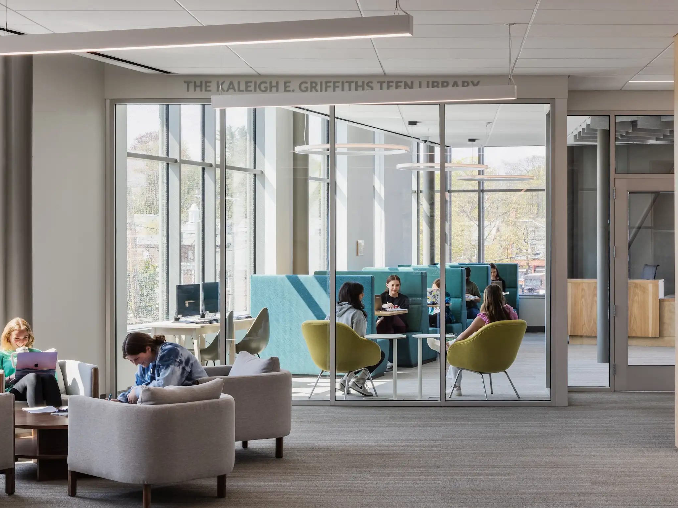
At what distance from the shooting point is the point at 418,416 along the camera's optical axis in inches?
290

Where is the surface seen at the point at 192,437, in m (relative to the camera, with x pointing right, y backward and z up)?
(-0.91, -4.68, -1.15)

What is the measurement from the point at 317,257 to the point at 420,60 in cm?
226

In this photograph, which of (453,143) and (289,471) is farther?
(453,143)

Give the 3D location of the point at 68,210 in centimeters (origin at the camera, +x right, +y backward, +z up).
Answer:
(-268, -745, 43)

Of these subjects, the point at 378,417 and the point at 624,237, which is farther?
the point at 624,237

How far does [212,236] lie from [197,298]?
0.70 m

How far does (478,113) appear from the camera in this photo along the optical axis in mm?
7874

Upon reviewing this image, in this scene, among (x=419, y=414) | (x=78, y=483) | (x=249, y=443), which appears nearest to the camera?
(x=78, y=483)

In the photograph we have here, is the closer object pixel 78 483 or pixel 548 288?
pixel 78 483

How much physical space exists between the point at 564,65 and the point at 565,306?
94.2 inches

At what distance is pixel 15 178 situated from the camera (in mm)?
6877

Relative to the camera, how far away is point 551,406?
7741 mm

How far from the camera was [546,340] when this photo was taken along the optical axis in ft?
25.5

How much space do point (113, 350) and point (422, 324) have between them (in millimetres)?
3319

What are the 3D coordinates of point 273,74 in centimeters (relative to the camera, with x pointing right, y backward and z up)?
(-68, -779, 186)

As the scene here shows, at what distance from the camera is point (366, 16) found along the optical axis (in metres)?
4.81

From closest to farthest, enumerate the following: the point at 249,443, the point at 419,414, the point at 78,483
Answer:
the point at 78,483 → the point at 249,443 → the point at 419,414

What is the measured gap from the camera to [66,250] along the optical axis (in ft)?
24.4

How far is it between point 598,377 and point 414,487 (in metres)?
4.36

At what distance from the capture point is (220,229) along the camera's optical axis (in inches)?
313

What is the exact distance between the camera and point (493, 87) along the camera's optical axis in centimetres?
615

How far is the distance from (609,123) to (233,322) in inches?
190
